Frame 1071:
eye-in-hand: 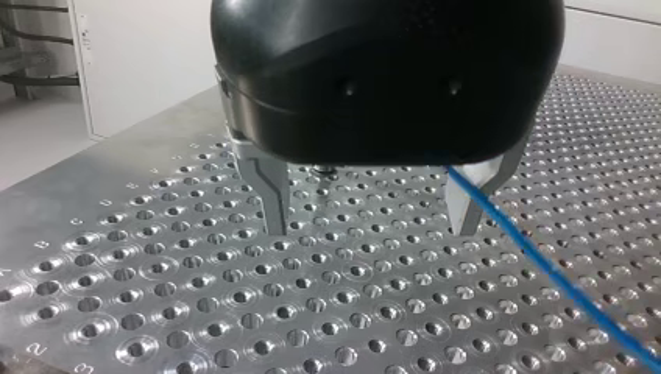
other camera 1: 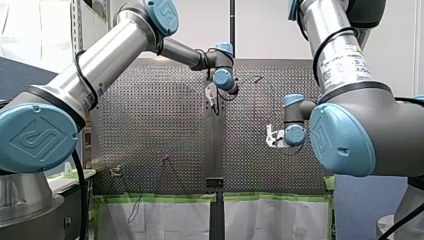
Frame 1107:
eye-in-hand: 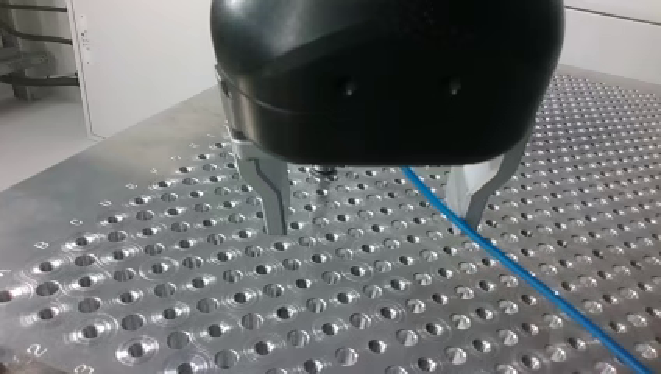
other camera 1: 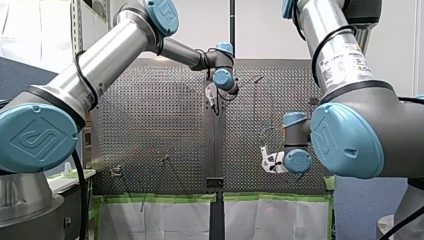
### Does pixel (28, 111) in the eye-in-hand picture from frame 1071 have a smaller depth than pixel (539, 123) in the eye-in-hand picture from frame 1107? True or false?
False

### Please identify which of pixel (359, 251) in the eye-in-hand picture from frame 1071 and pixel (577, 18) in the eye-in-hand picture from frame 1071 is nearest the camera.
pixel (359, 251) in the eye-in-hand picture from frame 1071

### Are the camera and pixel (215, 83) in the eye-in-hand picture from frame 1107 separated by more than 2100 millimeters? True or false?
False

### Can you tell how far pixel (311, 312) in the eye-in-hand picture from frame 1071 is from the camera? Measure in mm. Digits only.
200

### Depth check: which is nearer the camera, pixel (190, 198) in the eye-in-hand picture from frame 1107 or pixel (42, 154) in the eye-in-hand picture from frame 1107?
pixel (190, 198) in the eye-in-hand picture from frame 1107

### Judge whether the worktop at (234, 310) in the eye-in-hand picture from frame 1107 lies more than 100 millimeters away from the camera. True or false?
True

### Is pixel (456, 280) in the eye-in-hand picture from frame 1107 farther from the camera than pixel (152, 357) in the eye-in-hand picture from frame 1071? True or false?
True

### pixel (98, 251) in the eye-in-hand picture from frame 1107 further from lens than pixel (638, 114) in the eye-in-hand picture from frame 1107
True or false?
False

